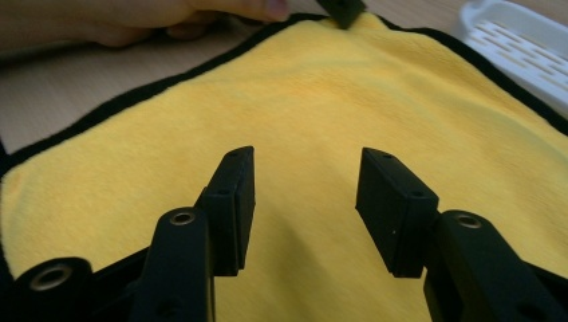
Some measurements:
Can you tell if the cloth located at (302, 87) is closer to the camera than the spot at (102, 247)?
no

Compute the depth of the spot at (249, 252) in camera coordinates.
about 13.2 centimeters

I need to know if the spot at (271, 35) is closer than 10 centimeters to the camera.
no

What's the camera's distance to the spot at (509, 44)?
about 22.0 centimeters

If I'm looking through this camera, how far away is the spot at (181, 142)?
about 16.2 centimeters

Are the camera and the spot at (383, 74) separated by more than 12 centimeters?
yes

